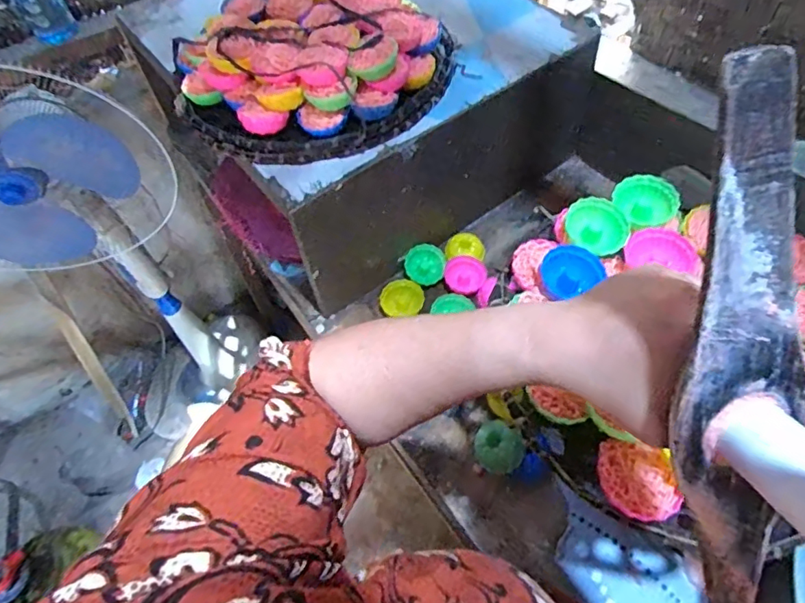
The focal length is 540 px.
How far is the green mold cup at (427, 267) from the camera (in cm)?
80.7
